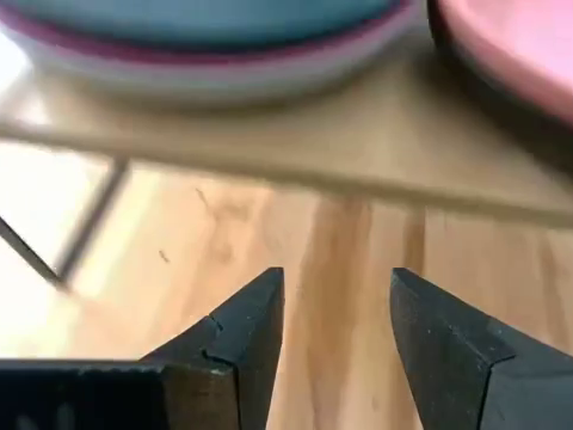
(1) What is the distance between the camera and the point at 487,287?
Solution: Approx. 27.9 centimeters
(2) Between the point at 67,189 and the point at 570,299, which is further from where the shot was taken?
Solution: The point at 67,189
(3) Depth estimate for the point at 486,358, please.
Solution: Approx. 5.8 centimeters
(4) I want to know how far the point at 26,403 is from the camera.
Solution: Approx. 3.5 centimeters
(5) how far between the point at 67,189 and the point at 26,403
Solution: Approx. 33.5 centimeters
(6) How far is the point at 258,351 from where the picture was taken?
Solution: Approx. 7.0 centimeters
(7) I want to know how far the point at 73,268 is from the camera.
Solution: Approx. 28.5 centimeters
(8) How much is the distance from the point at 73,268 to the point at 486,358?
Solution: Approx. 29.2 centimeters
